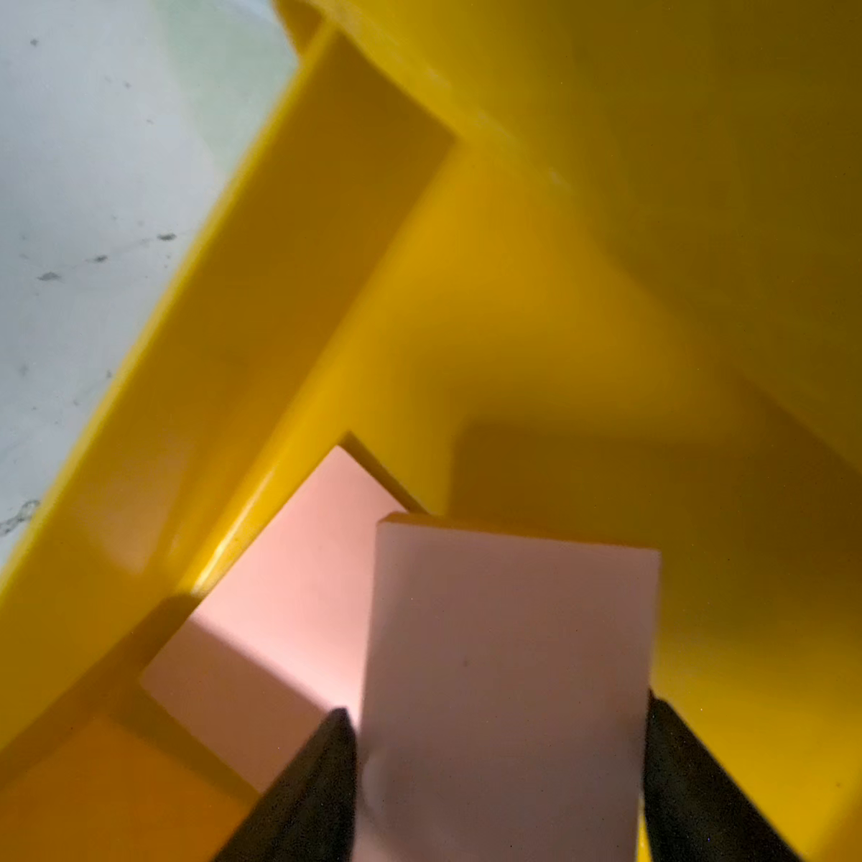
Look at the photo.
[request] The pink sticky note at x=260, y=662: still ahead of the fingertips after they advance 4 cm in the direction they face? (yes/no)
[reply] no
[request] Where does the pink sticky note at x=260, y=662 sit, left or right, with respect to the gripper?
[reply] left
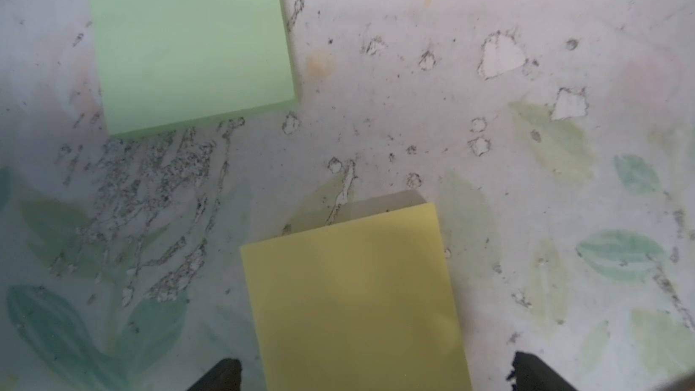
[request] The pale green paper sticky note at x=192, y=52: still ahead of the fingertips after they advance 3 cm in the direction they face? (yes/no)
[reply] yes
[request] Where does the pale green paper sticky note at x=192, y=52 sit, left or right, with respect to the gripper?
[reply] left
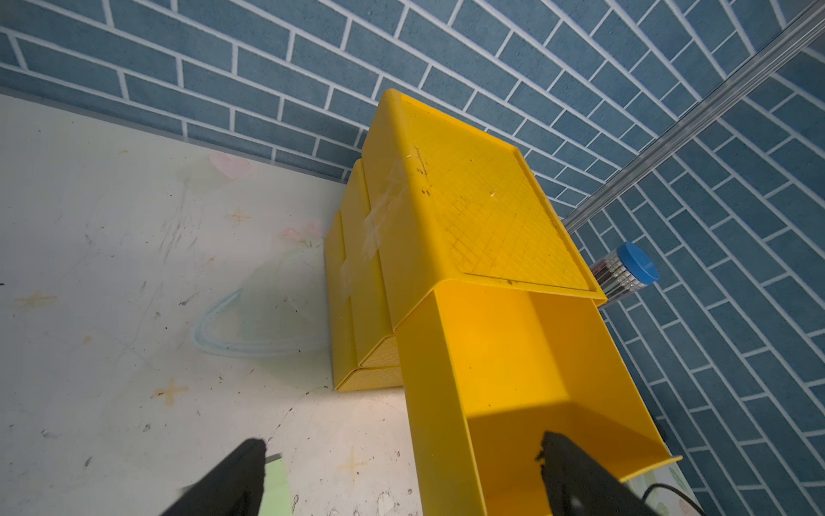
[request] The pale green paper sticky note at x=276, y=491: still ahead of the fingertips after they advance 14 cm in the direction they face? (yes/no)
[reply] no
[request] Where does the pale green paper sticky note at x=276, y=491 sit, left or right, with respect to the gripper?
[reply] left
